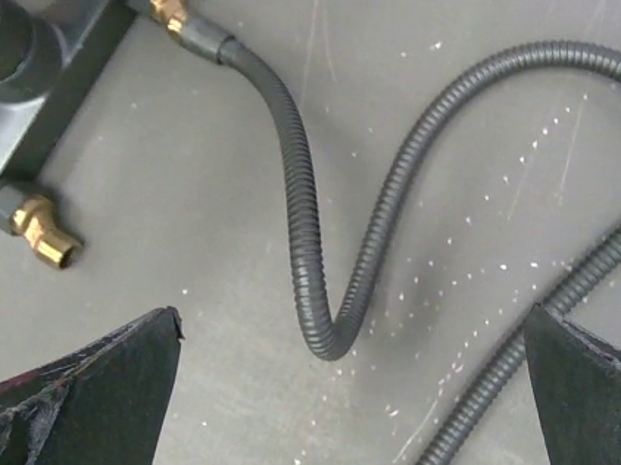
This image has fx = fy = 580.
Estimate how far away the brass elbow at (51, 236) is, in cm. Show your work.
True size ≈ 3.9 cm
Endpoints: (21, 204), (71, 258)
Apparent size = √((71 - 21)² + (258 - 204)²) = 74 px
Depth = focal length × true size / apparent size = 580 × 3.9 / 74 = 30.6 cm
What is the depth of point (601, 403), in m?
0.101
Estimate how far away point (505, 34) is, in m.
0.322
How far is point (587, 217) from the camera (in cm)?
30.0
